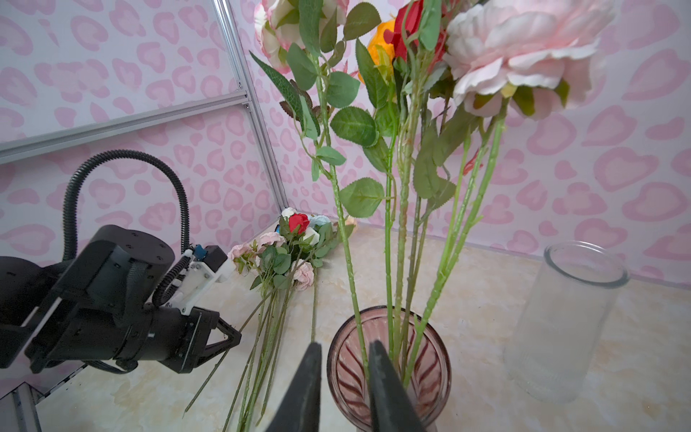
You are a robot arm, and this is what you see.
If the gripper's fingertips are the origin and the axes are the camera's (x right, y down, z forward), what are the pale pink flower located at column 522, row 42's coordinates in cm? 8.2, -12.4, 1.5
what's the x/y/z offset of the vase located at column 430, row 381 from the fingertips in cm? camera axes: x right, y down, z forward 7.1, 7.3, 9.9
